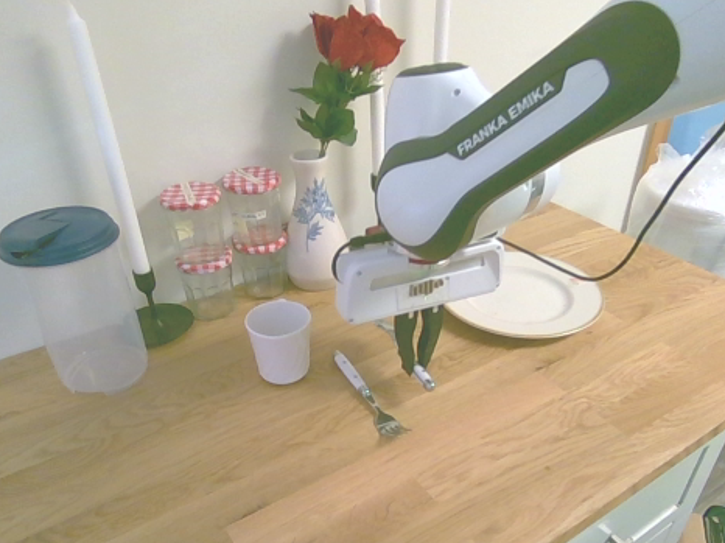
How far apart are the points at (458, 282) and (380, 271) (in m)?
0.102
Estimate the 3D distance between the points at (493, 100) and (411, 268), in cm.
26.3
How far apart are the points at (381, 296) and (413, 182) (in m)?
0.207
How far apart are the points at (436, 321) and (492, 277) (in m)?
0.082
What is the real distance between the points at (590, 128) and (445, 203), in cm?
11.7
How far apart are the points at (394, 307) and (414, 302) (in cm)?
2.5
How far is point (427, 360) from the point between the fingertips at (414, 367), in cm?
2.3
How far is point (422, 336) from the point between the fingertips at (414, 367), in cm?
4.9
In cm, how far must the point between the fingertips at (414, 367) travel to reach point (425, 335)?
5.6
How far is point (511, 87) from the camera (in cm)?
40.2
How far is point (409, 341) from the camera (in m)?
0.723
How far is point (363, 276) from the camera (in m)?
0.638
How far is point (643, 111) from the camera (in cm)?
36.9
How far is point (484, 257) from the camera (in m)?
0.688
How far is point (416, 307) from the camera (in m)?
0.689
